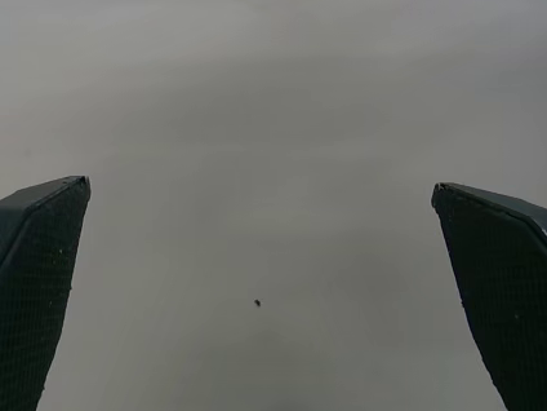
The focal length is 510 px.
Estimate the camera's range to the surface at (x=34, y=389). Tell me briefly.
Close to 7.3 centimetres.

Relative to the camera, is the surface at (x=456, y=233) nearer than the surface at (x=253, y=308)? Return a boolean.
True

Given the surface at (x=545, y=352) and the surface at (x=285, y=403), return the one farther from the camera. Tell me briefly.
I'd go with the surface at (x=285, y=403).

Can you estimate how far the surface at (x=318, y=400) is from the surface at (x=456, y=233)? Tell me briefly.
I'd say 4.6 centimetres.

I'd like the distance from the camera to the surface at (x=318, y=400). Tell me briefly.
I'd say 11.3 centimetres.

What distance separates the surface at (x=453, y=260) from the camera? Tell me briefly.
9.9 centimetres, roughly.

